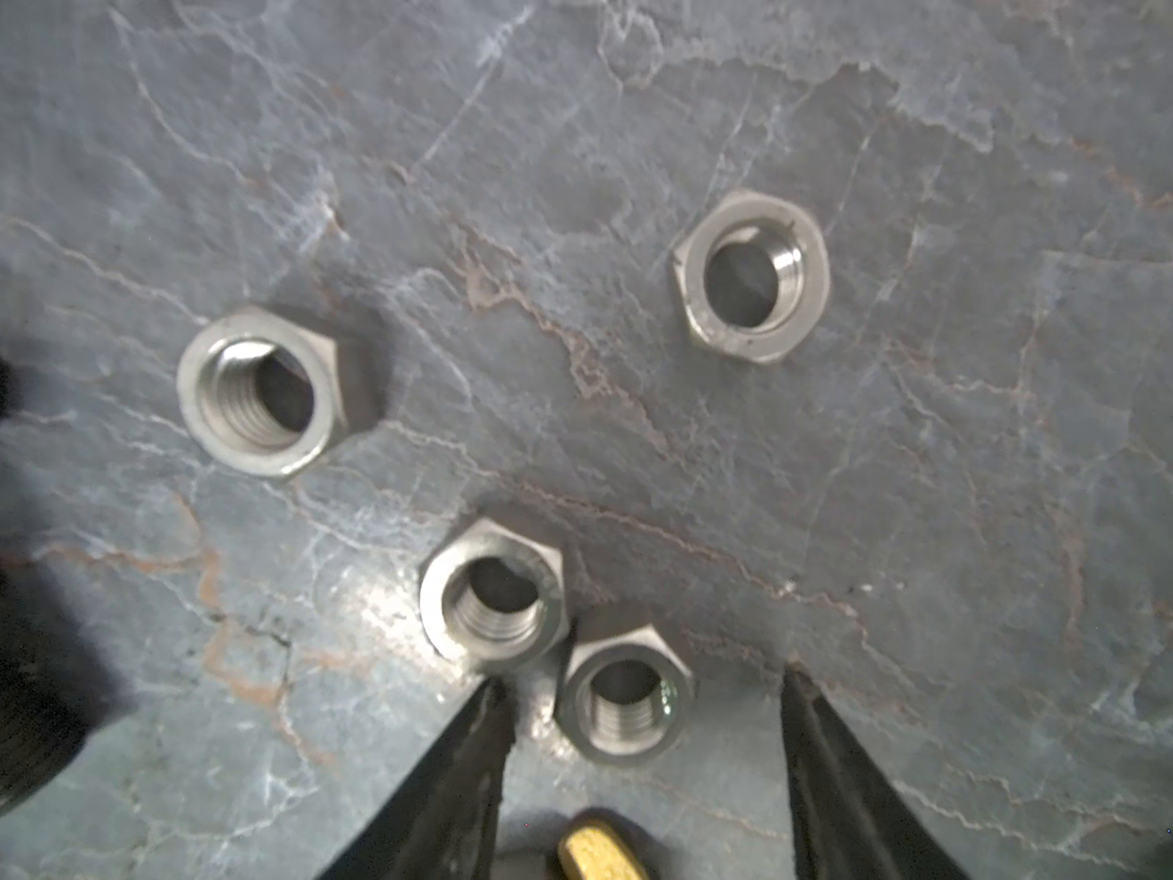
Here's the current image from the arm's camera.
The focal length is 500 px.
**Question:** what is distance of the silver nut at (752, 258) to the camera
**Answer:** The camera is separated from the silver nut at (752, 258) by 3.4 in.

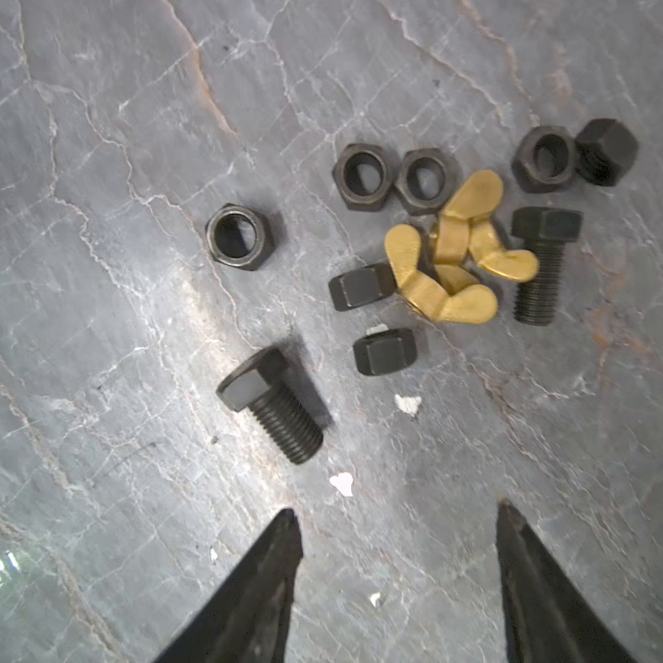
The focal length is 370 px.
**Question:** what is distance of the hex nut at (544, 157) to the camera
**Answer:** The camera is separated from the hex nut at (544, 157) by 5.9 in.

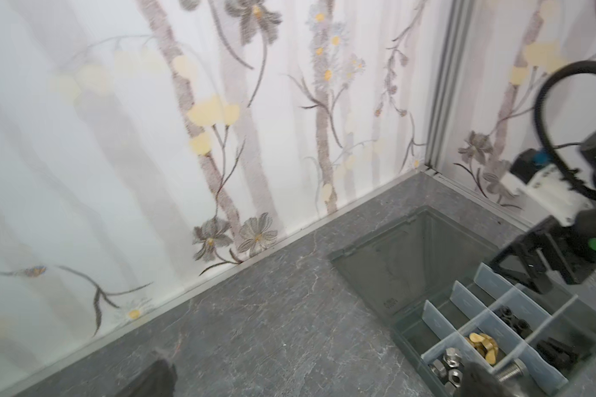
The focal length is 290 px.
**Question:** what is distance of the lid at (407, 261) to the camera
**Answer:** The camera is separated from the lid at (407, 261) by 24.2 in.

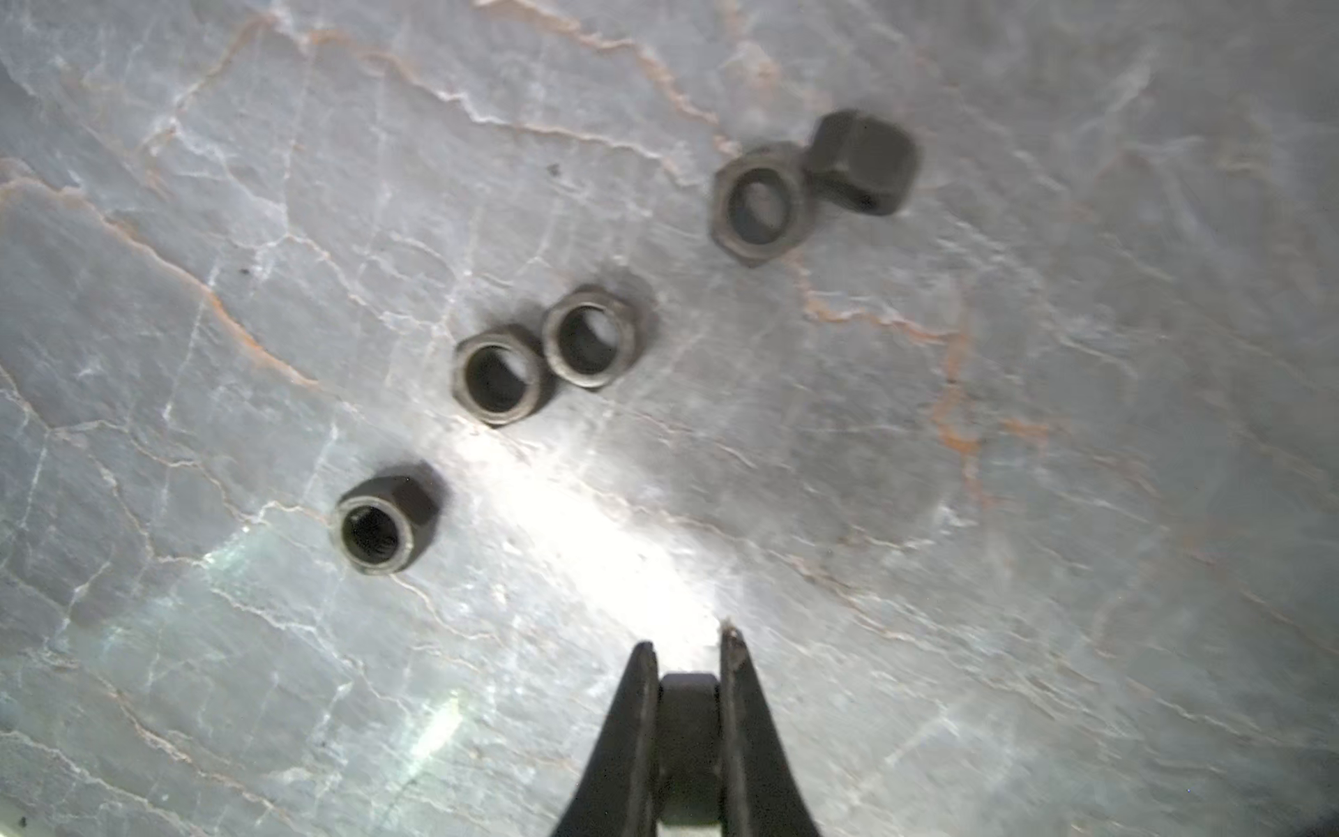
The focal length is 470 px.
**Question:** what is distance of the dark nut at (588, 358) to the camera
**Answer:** The camera is separated from the dark nut at (588, 358) by 4.6 in.

